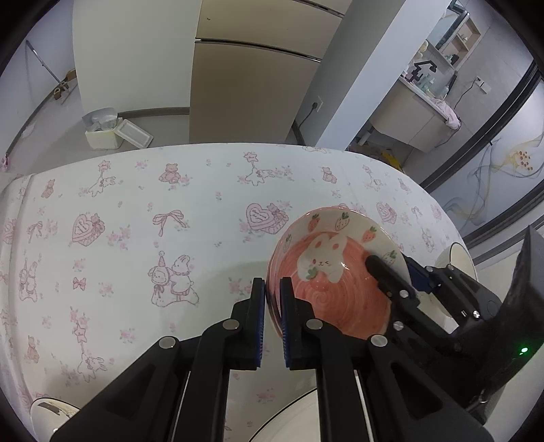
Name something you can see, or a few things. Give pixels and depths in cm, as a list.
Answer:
- tabletop [135,211]: 18.1 cm
- pink bowl [335,277]: 15.5 cm

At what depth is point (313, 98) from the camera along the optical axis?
1.20 meters

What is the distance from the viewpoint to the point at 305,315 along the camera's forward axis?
89 mm

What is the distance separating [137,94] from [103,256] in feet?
4.84

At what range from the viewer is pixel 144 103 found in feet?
3.54

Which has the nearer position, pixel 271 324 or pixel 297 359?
pixel 297 359

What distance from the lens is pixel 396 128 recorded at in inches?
43.98

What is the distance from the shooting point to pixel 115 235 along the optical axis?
0.16m

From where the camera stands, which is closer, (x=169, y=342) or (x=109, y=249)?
(x=169, y=342)

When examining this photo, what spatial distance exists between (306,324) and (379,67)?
119.4 centimetres

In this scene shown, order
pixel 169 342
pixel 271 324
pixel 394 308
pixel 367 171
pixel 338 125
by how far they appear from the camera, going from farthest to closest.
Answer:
pixel 338 125 > pixel 367 171 > pixel 271 324 > pixel 394 308 > pixel 169 342

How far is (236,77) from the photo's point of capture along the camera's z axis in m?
0.68

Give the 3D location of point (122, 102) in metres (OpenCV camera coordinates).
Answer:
(-1.060, -0.904, 0.992)

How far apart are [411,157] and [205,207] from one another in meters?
2.21

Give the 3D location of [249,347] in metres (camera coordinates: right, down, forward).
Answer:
(-0.008, 0.045, 0.070)

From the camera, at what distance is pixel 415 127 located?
3.562 ft

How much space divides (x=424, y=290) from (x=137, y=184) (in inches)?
11.76

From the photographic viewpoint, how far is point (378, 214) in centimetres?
27.9
